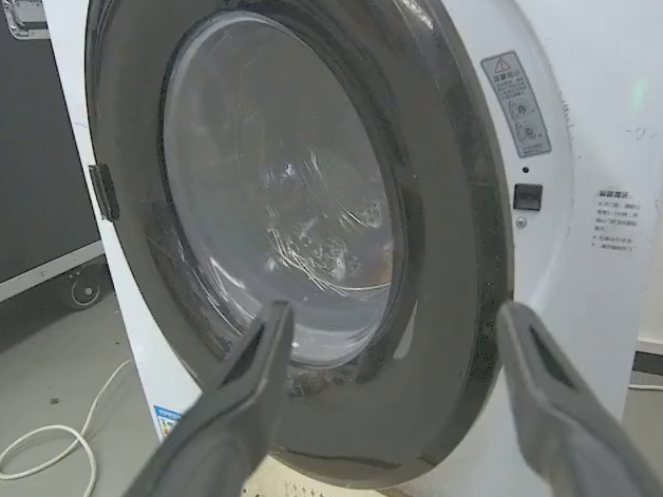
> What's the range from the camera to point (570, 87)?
roughly 36 cm
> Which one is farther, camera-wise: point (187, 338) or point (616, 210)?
point (187, 338)
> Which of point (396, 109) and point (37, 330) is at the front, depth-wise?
point (396, 109)
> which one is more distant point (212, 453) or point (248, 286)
point (248, 286)
